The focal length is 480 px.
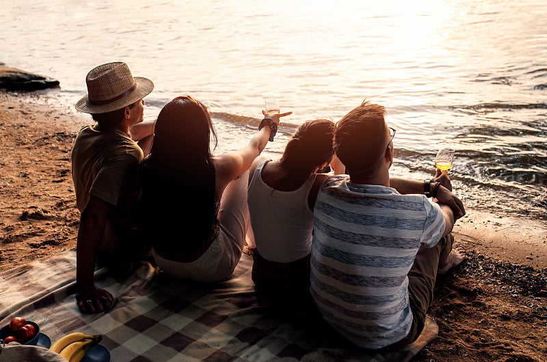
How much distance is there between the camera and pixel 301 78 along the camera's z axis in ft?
33.5

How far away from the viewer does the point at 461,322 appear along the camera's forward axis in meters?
2.98

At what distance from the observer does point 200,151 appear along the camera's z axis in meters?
2.73

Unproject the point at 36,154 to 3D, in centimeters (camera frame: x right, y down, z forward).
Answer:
(-295, -34, 599)

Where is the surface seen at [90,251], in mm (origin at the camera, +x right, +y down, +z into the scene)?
(-1078, 413, 2838)

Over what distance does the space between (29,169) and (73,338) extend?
349 centimetres

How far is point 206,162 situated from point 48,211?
8.01ft

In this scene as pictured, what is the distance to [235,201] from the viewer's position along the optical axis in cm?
329

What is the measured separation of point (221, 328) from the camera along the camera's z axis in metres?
2.85

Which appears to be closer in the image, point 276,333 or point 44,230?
point 276,333

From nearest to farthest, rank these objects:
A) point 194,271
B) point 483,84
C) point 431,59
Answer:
point 194,271, point 483,84, point 431,59

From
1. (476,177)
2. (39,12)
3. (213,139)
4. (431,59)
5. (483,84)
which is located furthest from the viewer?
(39,12)

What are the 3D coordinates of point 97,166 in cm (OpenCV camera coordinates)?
(-106, -9, 291)

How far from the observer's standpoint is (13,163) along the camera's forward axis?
5617 mm

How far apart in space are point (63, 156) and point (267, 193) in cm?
415

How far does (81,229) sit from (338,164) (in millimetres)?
1770

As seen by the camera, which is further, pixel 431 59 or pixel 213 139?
pixel 431 59

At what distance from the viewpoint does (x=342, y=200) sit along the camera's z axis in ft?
7.56

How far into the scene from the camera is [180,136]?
2.68m

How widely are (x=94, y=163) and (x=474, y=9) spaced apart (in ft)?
57.8

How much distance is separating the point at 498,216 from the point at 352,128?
2.92m

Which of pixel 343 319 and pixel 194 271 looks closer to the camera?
pixel 343 319

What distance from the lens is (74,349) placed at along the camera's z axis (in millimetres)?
2457
